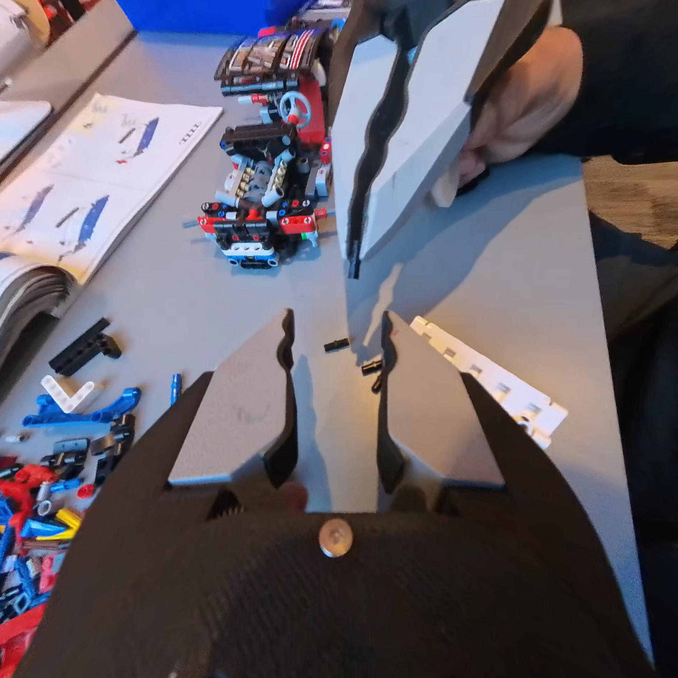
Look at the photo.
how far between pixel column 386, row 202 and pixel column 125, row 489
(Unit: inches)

4.7in.

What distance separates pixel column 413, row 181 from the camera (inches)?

4.3in.

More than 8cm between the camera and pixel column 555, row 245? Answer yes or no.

Yes.

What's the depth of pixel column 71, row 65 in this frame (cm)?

43.6cm.

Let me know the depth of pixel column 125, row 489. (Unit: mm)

60mm.

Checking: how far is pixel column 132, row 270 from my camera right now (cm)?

23.9cm.

